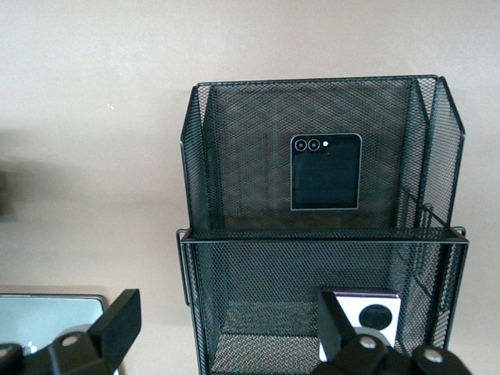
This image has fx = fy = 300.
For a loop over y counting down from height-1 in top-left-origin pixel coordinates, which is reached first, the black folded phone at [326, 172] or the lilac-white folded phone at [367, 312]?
the lilac-white folded phone

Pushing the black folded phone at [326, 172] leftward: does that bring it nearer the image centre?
yes

